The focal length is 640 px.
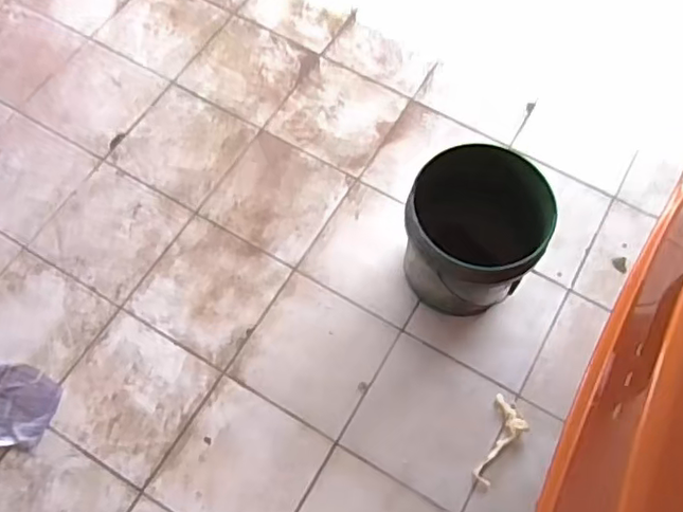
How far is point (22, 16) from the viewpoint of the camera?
1.86 meters

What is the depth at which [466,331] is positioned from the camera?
4.964 ft

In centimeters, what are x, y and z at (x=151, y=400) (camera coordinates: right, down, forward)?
(-42.1, 32.1, 142.5)

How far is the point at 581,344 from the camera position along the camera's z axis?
1463mm

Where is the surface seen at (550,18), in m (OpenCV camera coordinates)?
(0.639, -0.729, 1.969)

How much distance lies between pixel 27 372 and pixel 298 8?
122.8 cm

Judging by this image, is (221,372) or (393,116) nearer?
(221,372)

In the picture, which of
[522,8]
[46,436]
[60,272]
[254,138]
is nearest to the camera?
[46,436]

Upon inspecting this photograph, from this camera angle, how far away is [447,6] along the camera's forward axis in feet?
6.69

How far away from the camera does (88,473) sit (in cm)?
136.7

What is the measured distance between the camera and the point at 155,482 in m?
1.36

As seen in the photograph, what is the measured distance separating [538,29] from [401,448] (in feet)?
4.37

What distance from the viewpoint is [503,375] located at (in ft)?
4.78

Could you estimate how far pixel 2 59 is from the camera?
1792mm

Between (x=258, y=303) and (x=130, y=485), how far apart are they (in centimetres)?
47.9

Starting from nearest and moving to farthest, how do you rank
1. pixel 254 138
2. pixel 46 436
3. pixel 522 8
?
pixel 46 436 → pixel 254 138 → pixel 522 8

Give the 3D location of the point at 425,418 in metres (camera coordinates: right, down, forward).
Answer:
(0.184, 0.359, 1.416)

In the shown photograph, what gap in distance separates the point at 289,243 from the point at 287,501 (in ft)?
1.97

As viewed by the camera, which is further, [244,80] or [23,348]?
[244,80]

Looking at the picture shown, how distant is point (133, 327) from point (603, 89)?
56.13 inches

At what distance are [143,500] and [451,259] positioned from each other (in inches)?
31.97

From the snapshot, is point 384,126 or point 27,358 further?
point 384,126

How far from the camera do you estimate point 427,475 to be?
136.0cm
